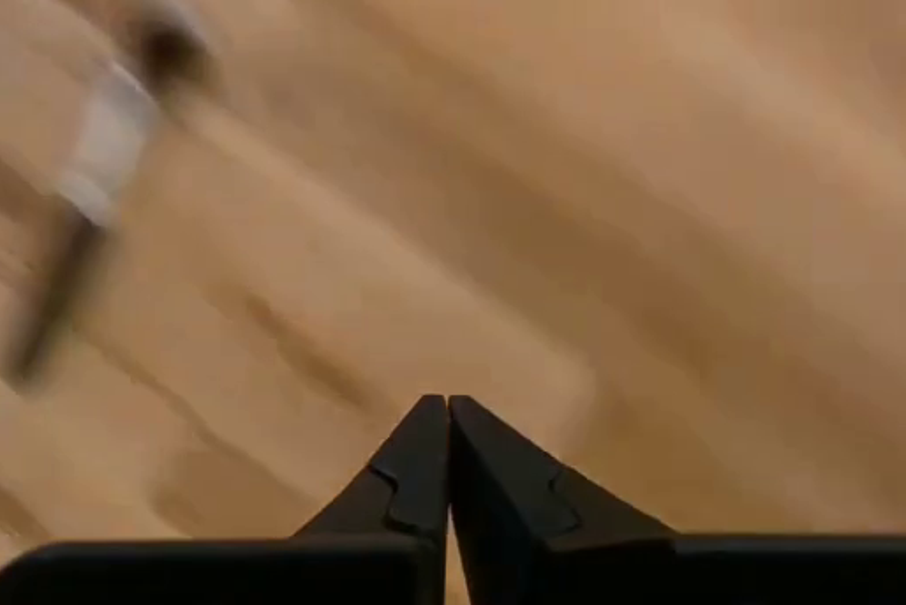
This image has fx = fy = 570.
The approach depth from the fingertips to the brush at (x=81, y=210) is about 10.0 cm.
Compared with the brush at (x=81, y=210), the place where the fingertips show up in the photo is lower.
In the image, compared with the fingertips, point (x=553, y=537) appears lower.
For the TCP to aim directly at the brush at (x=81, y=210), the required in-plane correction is 12.2 cm to the left and 2.2 cm up.
